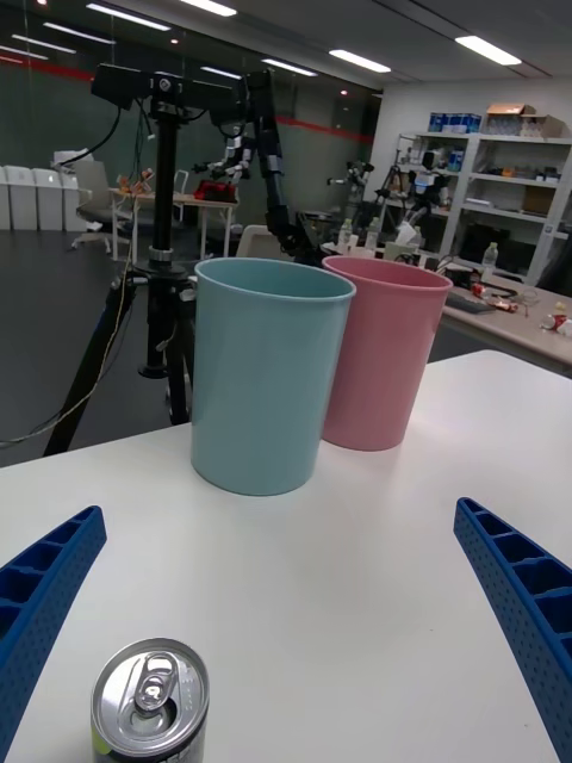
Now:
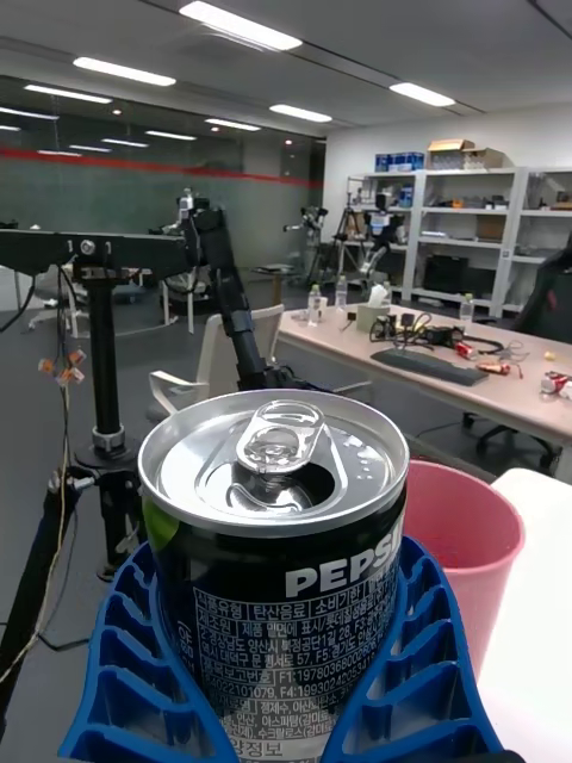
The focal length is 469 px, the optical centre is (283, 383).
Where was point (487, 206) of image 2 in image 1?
[538, 178]
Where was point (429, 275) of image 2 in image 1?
[468, 245]
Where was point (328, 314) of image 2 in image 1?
[357, 251]
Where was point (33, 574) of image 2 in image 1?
[93, 351]
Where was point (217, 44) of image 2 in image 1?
out of view
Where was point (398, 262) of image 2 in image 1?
[438, 229]
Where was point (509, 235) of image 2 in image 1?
[555, 210]
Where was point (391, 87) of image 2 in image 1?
[457, 39]
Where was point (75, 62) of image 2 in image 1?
out of view
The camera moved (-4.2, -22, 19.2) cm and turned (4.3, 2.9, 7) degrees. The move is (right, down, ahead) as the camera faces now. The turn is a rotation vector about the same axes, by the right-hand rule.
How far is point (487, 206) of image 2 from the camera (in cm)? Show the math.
Match in image 1: (538, 178)
Lens distortion: small
Without the rotation = (538, 178) rotated by (-4.3, -2.9, -7) degrees = (478, 197)
Parallax in x = 478 − 487 = -9 px, too small to triangulate
Depth ≈ 649.2 cm
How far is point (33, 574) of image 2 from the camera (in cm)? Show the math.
Match in image 1: (93, 351)
Lens distortion: small
Without the rotation = (93, 351) rotated by (-4.3, -2.9, -7) degrees = (65, 411)
Parallax in y = 411 − 574 = -163 px
Pixels from centre = 411 − 383 = 28 px
Depth = (focal length × move down − pixels from centre × move ahead) ÷ parallax = (469 × (-22) − 28 × 19.2) ÷ (-163) = (-10318 − 537.6) ÷ (-163) = -10855.6 ÷ (-163) = 66.6 cm
